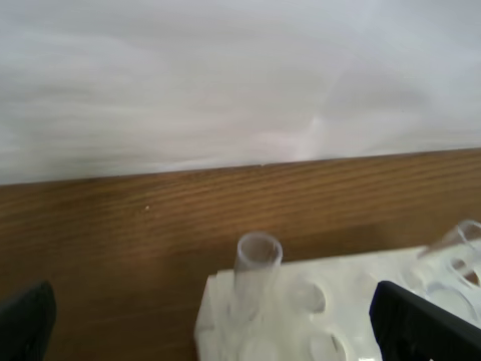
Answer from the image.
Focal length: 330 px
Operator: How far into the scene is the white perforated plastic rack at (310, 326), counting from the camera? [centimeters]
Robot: 14.3
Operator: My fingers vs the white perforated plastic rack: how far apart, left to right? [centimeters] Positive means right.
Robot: 4.3
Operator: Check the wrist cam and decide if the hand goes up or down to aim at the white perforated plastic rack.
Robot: down
